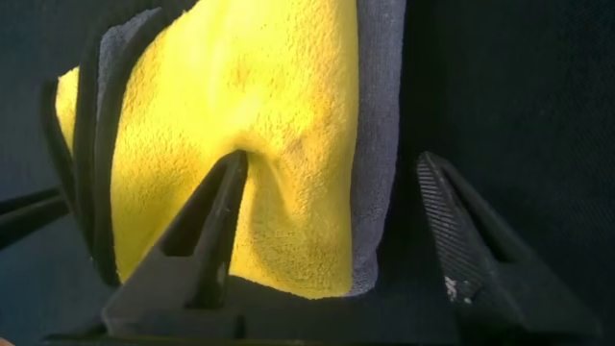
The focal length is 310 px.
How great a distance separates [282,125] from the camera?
0.117 m

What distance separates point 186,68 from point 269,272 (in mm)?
98

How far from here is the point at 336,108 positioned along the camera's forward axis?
0.114 m

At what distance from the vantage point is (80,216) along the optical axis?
15.2 centimetres

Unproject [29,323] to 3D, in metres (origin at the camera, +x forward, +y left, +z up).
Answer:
(0.361, 0.322, -0.172)

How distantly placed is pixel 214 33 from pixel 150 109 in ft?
0.152

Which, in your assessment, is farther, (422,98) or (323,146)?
(422,98)

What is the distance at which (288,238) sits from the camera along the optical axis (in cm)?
13.2

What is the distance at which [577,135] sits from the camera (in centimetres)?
15.3

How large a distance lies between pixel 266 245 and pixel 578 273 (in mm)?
158

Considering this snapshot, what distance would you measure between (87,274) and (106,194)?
0.224m

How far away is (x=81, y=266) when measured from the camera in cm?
31.6

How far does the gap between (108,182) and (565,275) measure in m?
0.233

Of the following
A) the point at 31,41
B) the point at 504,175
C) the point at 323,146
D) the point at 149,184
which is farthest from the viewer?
the point at 31,41

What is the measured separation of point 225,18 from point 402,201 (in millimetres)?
135

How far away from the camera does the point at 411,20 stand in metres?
0.175

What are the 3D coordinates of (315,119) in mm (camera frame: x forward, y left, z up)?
(114, -4, 21)

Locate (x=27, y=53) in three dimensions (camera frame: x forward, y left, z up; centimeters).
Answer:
(31.5, 28.3, 12.5)

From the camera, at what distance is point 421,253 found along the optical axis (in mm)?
186

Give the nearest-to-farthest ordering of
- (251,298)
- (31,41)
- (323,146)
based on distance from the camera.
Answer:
(323,146) → (251,298) → (31,41)

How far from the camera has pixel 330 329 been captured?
0.214 m

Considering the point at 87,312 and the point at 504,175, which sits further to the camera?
the point at 87,312

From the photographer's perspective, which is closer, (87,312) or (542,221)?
(542,221)
